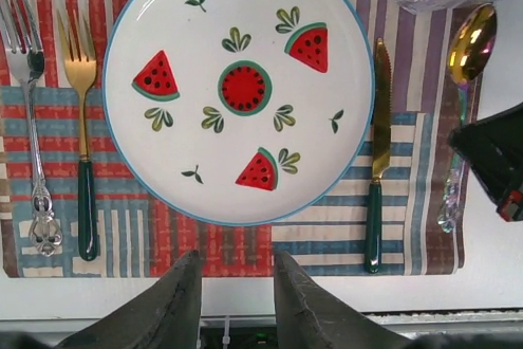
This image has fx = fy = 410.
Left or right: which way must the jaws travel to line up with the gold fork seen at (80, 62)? The answer is left.
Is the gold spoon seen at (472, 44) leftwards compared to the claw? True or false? False.
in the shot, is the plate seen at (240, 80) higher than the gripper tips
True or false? True.
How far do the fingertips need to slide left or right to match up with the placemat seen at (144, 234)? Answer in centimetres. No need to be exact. From here, 8cm left.
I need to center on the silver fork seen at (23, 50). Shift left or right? Left, I think.
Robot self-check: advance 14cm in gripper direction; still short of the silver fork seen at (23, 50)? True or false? True.
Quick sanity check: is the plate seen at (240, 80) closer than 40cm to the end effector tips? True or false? True.
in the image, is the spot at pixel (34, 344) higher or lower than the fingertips In the image, the spot at pixel (34, 344) appears lower than the fingertips.
